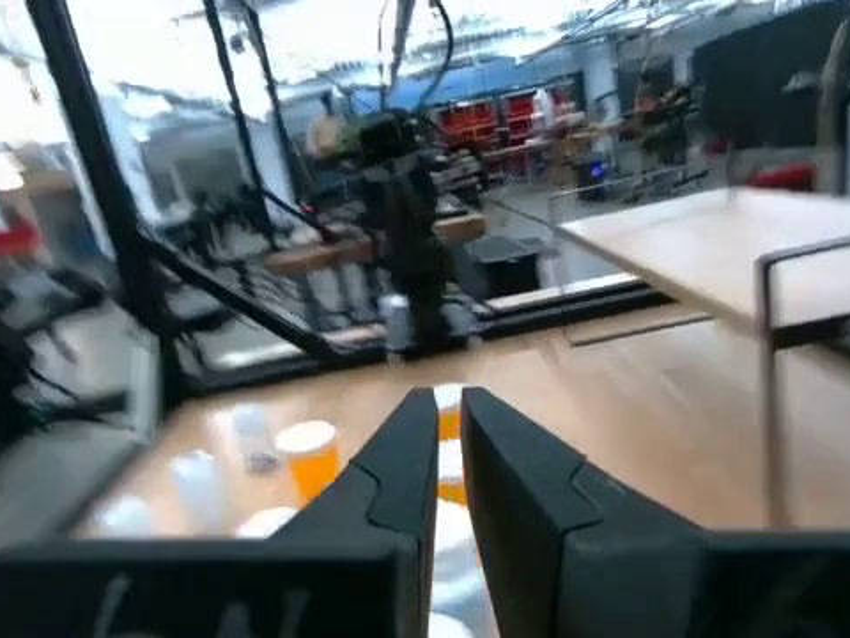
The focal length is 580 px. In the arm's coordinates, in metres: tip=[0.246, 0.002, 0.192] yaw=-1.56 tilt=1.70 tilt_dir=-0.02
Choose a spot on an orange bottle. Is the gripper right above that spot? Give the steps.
Orange bottle: at (310, 454)
Going straight down, the gripper lands: below the image
Gap right in the image: about -0.113 m
Gap up in the image: about 0.299 m
Image right, in the arm's axes = (cos(yaw), sin(yaw)) = (cos(-1.56), sin(-1.56)) = (0.011, -1.000)
Image up, in the arm's axes = (-sin(yaw), cos(yaw)) = (1.000, 0.011)
Move = gap right * image right + gap up * image up = -0.113 * (0.011, -1.000) + 0.299 * (1.000, 0.011) = (0.298, 0.116) m
Target = tip + move = (0.246, 0.002) + (0.298, 0.116) = (0.544, 0.118) m
Length of the move = sqrt(0.298^2 + 0.116^2) = 0.320 m
Lined up (within 0.02 m)? 0.320 >= 0.02, so no
